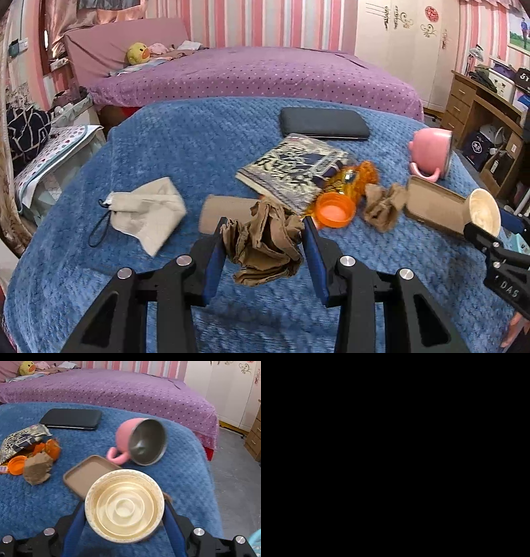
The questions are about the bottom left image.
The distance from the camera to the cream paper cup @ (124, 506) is 11.5 centimeters.
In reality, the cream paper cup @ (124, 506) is 5.9 centimeters wide.
